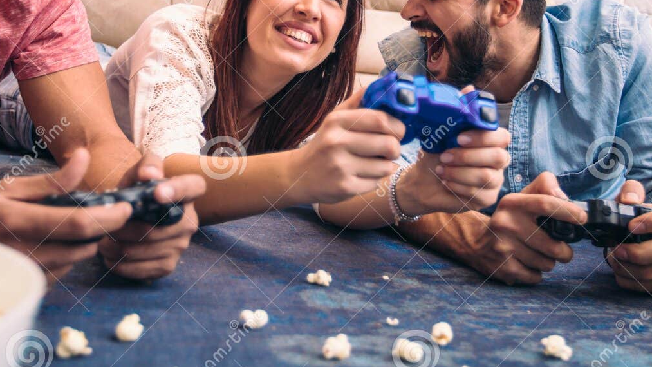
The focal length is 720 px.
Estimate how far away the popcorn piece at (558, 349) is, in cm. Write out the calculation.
Opposite edges: (542, 349), (572, 350)
Actual span ≈ 3.0 cm
Apparent span = √((572 - 542)² + (350 - 349)²) = 30 px
Distance = focal length · actual span / apparent span = 720 · 3.0 / 30 = 72.0 cm
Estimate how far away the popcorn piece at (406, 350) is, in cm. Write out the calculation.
Opposite edges: (391, 351), (424, 351)
Actual span ≈ 3.0 cm
Apparent span = 424 - 391 = 33 px
Distance = focal length · actual span / apparent span = 720 · 3.0 / 33 = 65.5 cm
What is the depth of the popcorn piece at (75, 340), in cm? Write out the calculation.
Opposite edges: (55, 348), (92, 348)
Actual span ≈ 3.0 cm
Apparent span = 92 - 55 = 37 px
Distance = focal length · actual span / apparent span = 720 · 3.0 / 37 = 58.4 cm
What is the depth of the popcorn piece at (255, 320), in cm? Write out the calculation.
Opposite edges: (239, 319), (269, 319)
Actual span ≈ 2.9 cm
Apparent span = 269 - 239 = 30 px
Distance = focal length · actual span / apparent span = 720 · 2.9 / 30 = 69.6 cm
